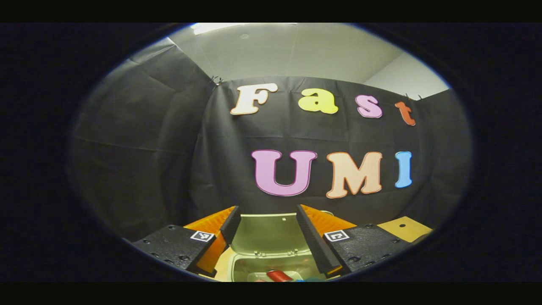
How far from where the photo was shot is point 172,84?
1.493 ft

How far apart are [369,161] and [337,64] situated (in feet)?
5.167

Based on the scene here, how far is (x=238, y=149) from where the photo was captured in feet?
2.340

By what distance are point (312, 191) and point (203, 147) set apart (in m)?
0.678

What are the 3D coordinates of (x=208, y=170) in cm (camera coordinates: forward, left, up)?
(72.3, 36.8, -10.7)

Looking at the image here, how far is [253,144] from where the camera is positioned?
704 millimetres

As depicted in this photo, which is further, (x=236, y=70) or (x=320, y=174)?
(x=236, y=70)

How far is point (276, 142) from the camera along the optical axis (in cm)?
68.2

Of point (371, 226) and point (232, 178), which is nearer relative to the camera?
point (371, 226)

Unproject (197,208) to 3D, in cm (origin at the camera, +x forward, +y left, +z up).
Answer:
(70.5, 47.6, -40.2)

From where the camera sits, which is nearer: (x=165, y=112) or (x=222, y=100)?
(x=165, y=112)

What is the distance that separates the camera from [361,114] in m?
0.614

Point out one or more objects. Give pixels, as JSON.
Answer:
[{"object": "red can", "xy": [277, 276]}]

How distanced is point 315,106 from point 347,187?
0.531 m

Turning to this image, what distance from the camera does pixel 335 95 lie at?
26.18 inches

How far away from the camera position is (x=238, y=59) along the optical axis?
3.970 feet

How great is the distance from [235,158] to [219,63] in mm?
1509

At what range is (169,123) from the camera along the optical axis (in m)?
0.501
